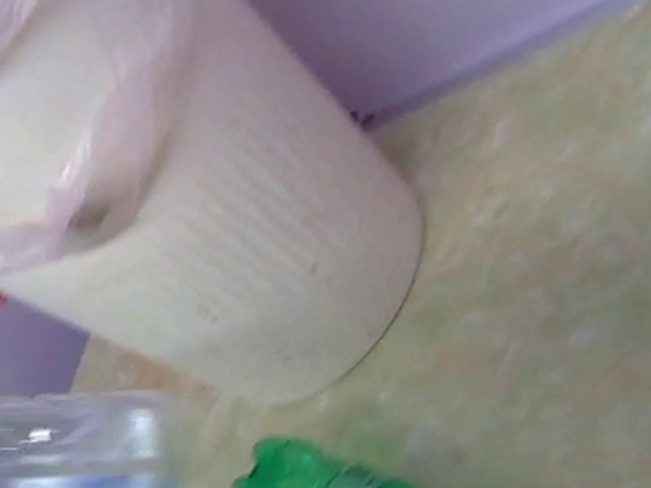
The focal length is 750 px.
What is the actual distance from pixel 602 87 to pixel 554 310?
17.1cm

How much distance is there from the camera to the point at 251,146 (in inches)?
16.81

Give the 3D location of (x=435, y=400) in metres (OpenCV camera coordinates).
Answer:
(0.069, 0.098, 0.459)

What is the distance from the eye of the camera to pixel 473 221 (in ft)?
1.714

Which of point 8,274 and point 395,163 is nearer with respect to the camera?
point 8,274

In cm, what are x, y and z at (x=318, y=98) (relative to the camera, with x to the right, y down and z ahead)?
(-0.4, -9.6, 50.2)

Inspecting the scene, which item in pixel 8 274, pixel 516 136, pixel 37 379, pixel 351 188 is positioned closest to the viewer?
pixel 8 274

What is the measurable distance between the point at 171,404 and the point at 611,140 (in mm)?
422

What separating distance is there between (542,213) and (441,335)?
0.103 metres

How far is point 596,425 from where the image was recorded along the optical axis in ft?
1.238

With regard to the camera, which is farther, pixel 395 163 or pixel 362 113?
pixel 362 113

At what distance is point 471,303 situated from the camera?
482 mm

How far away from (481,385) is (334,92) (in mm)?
353

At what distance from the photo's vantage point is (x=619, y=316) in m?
0.403

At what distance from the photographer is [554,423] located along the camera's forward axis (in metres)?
0.394

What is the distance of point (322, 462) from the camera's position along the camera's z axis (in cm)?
42.0

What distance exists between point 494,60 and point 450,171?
11.2 centimetres

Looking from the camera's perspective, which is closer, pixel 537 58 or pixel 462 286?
pixel 462 286

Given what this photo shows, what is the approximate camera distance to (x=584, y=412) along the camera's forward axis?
0.386 m

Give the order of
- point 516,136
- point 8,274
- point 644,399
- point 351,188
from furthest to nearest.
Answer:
point 516,136
point 351,188
point 8,274
point 644,399

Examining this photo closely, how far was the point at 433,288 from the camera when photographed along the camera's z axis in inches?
20.21

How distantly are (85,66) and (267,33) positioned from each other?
0.522 feet

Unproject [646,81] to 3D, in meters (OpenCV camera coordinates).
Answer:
(0.207, -0.105, 0.483)
